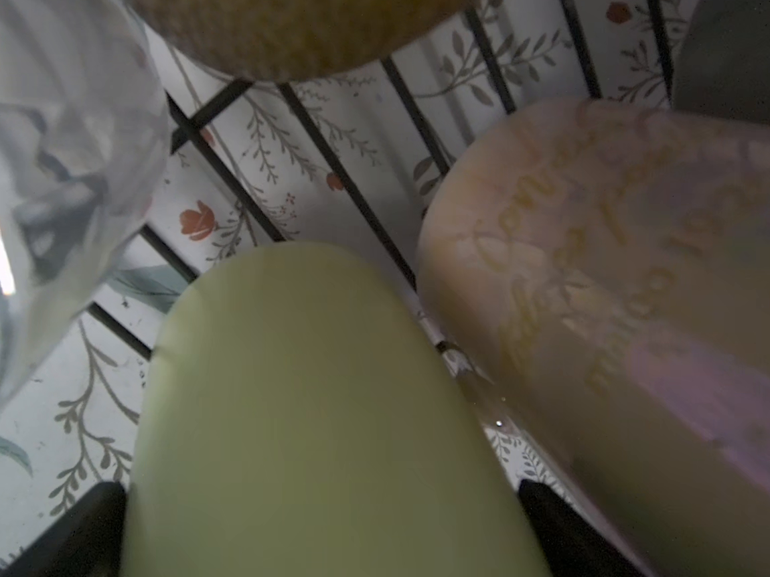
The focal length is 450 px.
Prompt: Sideways, where's the pink mug located at (693, 312) compared to the fingertips? Reply in plain English.
Response: Close to 53mm right.

Prompt: In the eye-in-hand camera, how far vertically is the pink mug located at (693, 312) from the gripper's approach line? Reply in plain English.
Response: Move 52mm up.

